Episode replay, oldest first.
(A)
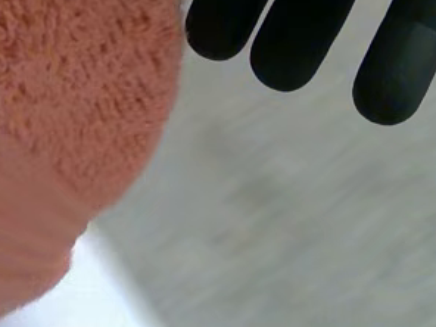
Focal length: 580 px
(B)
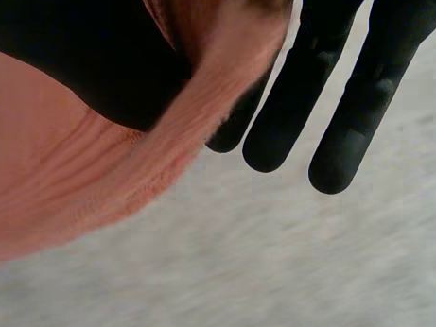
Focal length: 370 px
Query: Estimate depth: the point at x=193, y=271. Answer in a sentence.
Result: The depth is 52 cm.
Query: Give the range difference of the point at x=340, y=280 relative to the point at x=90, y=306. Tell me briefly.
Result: Something like 8 cm.
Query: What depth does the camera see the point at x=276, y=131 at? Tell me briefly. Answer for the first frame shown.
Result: Approximately 55 cm.
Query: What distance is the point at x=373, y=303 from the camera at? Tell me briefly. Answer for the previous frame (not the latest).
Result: Somewhere near 56 cm.
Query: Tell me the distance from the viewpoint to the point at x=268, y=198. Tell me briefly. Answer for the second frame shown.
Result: 56 cm or so.
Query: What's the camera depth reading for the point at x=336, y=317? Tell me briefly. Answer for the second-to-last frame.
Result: Looks like 56 cm.
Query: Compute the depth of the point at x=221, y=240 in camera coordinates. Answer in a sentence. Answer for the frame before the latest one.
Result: I'd say 57 cm.
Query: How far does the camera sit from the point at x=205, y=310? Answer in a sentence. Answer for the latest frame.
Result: The depth is 52 cm.
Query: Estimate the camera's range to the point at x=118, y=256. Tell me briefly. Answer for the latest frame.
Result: 50 cm.
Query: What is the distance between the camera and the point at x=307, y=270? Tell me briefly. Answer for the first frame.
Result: 56 cm.
